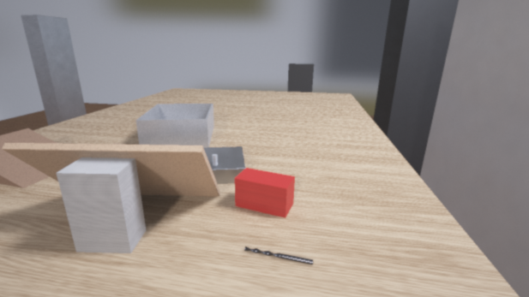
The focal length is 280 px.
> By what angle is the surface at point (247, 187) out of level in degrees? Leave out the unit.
90
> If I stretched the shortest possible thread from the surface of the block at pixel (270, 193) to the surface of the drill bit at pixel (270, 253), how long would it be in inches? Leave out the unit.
2
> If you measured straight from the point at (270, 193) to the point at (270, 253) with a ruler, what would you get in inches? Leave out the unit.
3
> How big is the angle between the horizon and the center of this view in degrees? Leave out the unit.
20
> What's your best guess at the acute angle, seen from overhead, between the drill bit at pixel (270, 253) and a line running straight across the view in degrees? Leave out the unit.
14
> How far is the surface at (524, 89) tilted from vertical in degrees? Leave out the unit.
0
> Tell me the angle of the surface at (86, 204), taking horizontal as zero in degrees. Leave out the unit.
90
